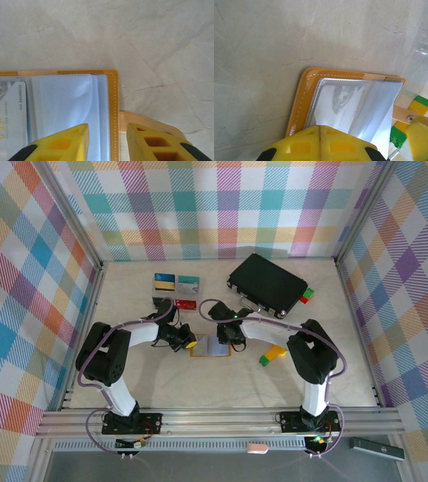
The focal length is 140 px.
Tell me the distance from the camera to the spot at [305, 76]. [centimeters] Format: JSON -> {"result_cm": 7.2}
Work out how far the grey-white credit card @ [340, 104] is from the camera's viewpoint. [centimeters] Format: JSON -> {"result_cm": 10.2}
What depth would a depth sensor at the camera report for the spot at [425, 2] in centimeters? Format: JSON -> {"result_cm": 12.9}
